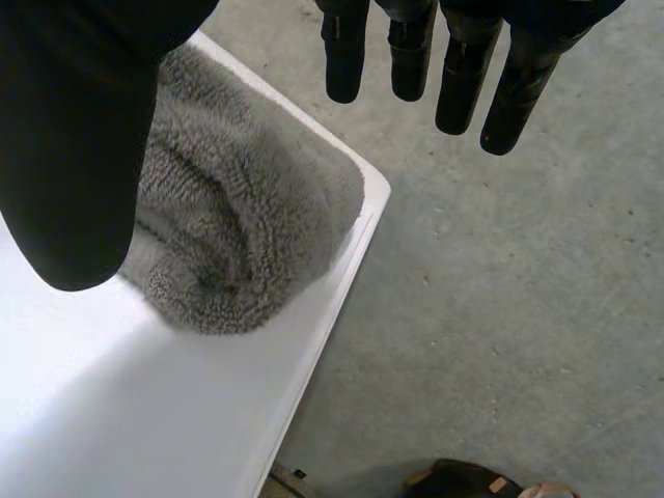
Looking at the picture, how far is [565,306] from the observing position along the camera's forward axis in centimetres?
61.7

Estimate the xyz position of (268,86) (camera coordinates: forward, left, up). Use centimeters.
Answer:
(59.2, 8.7, 23.1)

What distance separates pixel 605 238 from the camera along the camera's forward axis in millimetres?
568

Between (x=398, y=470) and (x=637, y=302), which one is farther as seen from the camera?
(x=398, y=470)

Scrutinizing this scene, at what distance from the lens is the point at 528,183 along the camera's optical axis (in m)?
0.567

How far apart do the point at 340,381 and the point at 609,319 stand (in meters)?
0.457

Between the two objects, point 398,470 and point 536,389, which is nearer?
point 536,389

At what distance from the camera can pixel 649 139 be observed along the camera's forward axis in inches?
20.22

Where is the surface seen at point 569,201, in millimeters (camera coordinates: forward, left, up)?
(563, -334, 61)

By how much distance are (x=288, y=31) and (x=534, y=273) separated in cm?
50.3

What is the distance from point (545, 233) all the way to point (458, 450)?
449 millimetres

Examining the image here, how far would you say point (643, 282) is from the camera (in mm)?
576

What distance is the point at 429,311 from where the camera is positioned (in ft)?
2.223

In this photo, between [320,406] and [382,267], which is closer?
[382,267]

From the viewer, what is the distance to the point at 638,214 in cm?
54.7

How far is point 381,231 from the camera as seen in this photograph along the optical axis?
64.6 centimetres

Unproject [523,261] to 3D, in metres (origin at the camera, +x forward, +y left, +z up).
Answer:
(0.609, -0.292, -0.024)

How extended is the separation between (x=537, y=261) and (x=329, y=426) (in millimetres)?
515

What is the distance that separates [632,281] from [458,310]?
0.808 feet

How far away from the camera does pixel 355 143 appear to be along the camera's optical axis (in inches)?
23.88

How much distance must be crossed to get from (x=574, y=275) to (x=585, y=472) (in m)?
0.385
